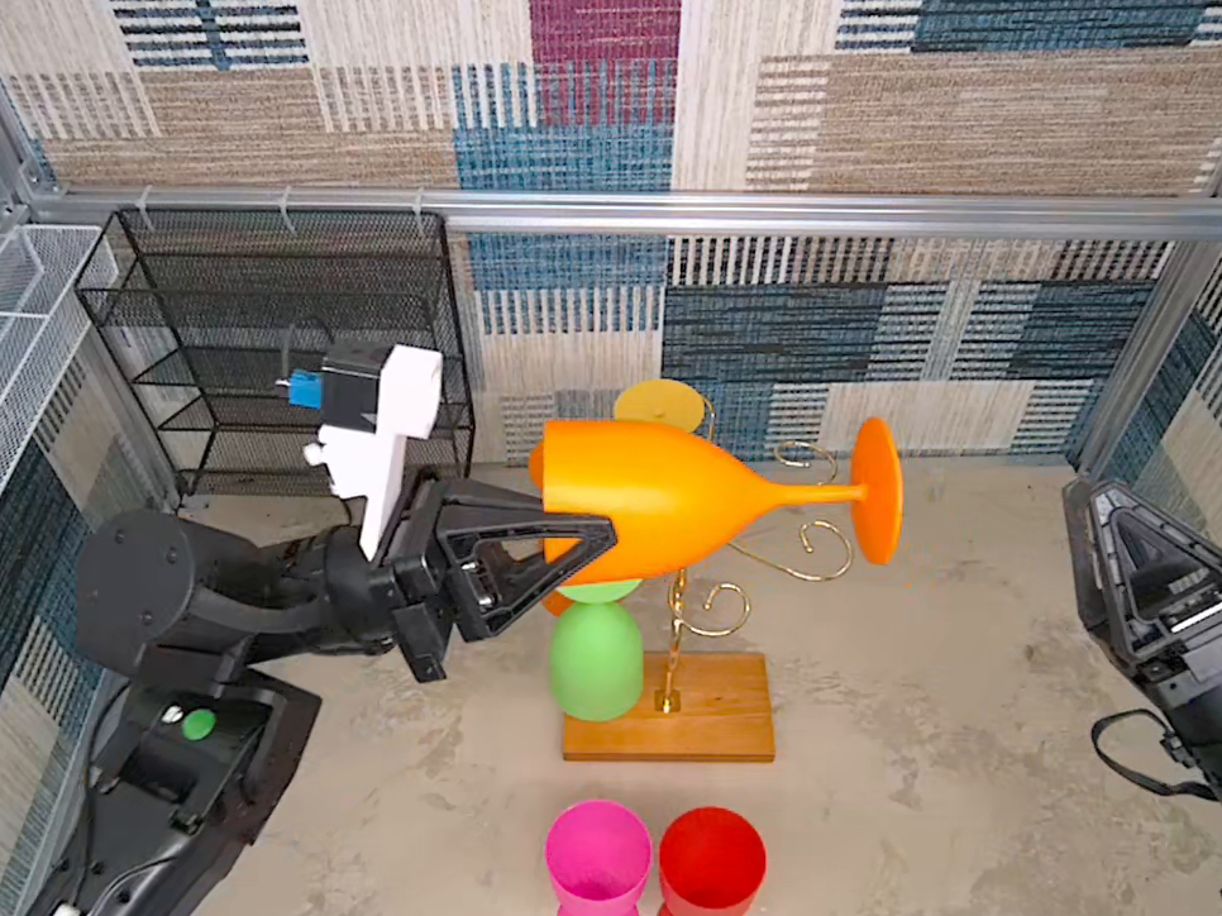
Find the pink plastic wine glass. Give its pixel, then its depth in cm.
(598, 853), 81.6 cm
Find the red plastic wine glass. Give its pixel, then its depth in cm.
(712, 859), 78.0 cm
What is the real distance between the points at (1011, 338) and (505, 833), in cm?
81.1
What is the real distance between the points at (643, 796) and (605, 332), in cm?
53.3
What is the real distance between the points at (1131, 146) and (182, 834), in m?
1.040
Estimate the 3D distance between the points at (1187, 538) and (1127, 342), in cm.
82.1
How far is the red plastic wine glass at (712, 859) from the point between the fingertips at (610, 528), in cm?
42.7
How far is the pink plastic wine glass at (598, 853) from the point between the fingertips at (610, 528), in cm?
45.1
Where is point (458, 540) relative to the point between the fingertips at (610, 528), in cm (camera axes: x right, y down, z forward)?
-6.9, 0.6, -1.9
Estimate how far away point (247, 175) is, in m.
0.955
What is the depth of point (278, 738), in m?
0.458
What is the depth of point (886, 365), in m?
1.174
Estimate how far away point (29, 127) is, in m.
0.909
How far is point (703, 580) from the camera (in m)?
1.129
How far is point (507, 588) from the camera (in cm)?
46.7
